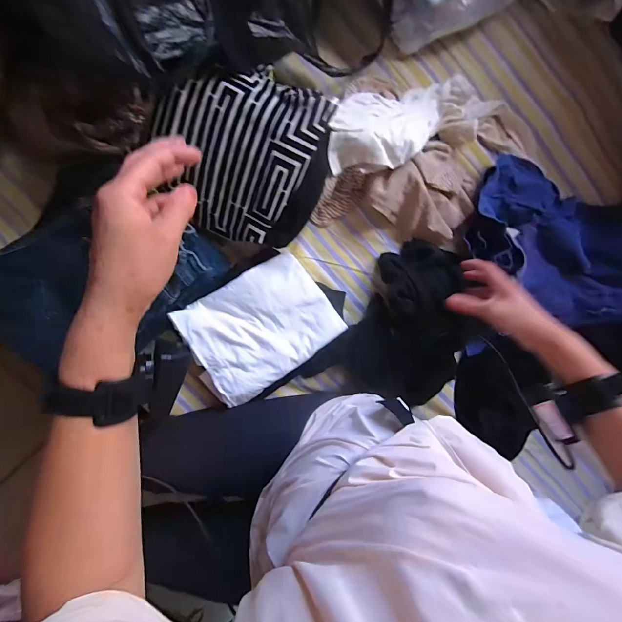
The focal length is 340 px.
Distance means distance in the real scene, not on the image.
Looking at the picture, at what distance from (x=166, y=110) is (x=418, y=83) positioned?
41.0cm

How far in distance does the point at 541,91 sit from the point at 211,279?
0.680 metres

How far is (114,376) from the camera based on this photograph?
25.3 centimetres

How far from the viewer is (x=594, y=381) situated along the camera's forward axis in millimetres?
369

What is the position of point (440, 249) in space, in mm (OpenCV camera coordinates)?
(237, -113, 614)

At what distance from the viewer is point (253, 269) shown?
55.7 centimetres

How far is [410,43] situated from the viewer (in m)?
0.544

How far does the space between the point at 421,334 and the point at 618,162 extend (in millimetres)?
504

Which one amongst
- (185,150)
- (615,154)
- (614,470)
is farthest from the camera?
(615,154)

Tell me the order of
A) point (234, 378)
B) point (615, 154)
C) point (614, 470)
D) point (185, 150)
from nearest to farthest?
point (185, 150)
point (614, 470)
point (234, 378)
point (615, 154)

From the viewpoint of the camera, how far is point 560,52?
1.919 feet

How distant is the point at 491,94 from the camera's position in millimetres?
586

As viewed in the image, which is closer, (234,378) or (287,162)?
(287,162)

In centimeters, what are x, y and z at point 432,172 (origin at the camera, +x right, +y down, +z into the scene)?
(19.7, -22.5, 54.3)

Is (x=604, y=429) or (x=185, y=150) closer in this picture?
(x=185, y=150)

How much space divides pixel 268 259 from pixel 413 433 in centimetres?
35.3

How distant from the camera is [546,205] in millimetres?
587

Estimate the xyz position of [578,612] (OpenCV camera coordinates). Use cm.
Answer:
(14.0, 15.8, 17.6)

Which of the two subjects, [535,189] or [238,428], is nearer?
[535,189]

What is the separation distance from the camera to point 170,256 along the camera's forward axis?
257mm

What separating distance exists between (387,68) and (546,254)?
42.8 centimetres

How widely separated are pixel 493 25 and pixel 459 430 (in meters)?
0.680

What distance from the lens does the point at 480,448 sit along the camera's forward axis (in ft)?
1.315
